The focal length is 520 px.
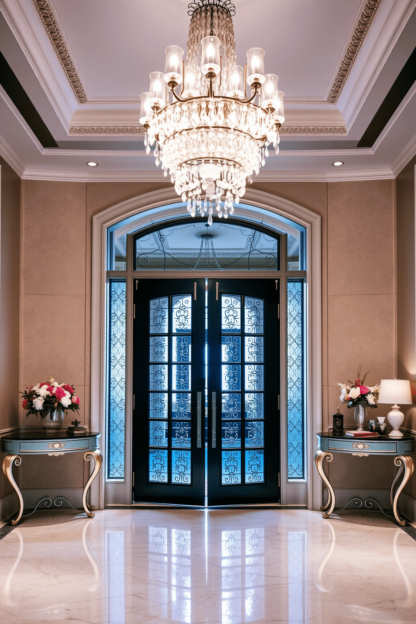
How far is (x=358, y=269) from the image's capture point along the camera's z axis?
5.70m

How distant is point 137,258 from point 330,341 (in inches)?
93.1

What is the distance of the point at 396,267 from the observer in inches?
223

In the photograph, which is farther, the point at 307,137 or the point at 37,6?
the point at 307,137

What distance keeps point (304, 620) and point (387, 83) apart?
379cm

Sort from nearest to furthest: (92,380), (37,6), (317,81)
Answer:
1. (37,6)
2. (317,81)
3. (92,380)

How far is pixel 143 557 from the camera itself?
408 centimetres

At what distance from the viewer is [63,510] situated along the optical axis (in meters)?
5.43

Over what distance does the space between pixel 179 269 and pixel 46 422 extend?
2181 mm

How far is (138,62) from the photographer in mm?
4270

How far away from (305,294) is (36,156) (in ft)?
10.6

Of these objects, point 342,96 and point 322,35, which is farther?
point 342,96

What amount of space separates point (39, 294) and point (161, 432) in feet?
6.60

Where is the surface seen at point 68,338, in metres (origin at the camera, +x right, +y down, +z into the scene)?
(-1.51, 0.28, 5.67)

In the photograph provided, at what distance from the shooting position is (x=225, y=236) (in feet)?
20.2

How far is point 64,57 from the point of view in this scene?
4.11 m

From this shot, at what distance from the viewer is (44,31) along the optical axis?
12.4 ft

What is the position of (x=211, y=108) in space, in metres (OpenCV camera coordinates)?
(0.02, -1.21, 3.11)

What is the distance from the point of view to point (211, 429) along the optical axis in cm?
572

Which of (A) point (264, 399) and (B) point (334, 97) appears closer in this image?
(B) point (334, 97)

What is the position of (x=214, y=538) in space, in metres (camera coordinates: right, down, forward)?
(0.06, 1.98, 4.57)

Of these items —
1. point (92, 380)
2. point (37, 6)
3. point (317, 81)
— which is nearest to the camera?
point (37, 6)

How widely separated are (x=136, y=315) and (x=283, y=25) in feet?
10.7
